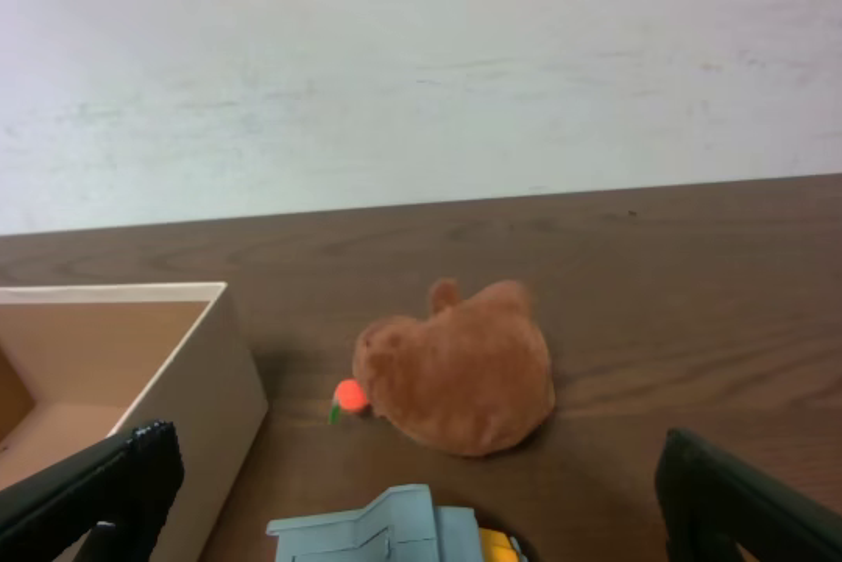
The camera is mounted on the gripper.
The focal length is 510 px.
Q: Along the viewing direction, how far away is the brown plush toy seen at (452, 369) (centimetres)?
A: 27
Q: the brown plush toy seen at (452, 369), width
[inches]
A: 4
